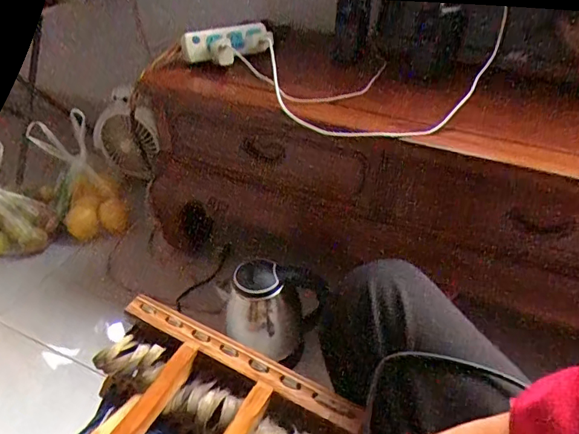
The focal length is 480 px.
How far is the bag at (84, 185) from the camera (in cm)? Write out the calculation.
Opposite edges: (70, 112), (122, 233)
Physical size ≈ 32.2 cm
Size in the image = √((122 - 70)² + (233 - 112)²) = 132 px
Distance = focal length · physical size / size in the image = 480 · 32.2 / 132 = 117.1 cm
